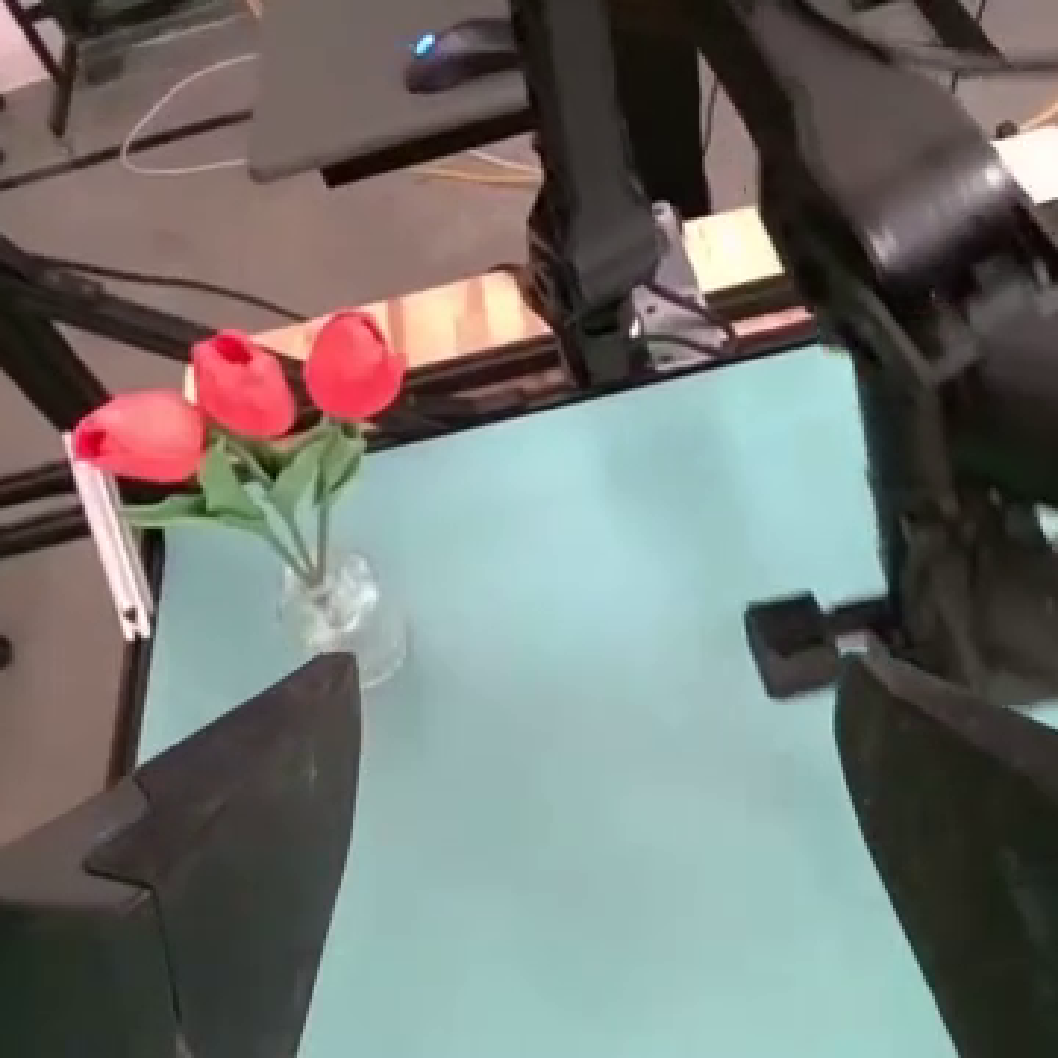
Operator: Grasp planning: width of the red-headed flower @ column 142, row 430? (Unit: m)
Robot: Approx. 0.030 metres
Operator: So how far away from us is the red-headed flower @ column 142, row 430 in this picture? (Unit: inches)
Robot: Approx. 13.2 inches
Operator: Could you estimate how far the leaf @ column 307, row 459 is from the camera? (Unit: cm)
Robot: Approx. 39.6 centimetres
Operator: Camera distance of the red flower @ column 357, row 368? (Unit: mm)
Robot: Approx. 336 millimetres
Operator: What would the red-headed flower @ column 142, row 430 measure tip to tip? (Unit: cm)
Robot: Approx. 4.3 centimetres
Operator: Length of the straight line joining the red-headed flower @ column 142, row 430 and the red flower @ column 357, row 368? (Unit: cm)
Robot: Approx. 7.8 centimetres
